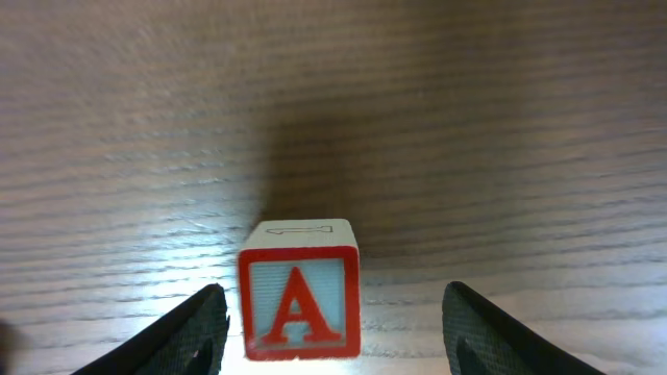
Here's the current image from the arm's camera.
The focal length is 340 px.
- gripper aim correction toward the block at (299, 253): 0.007 metres to the left, then 0.022 metres up.
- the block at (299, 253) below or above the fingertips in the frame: Above.
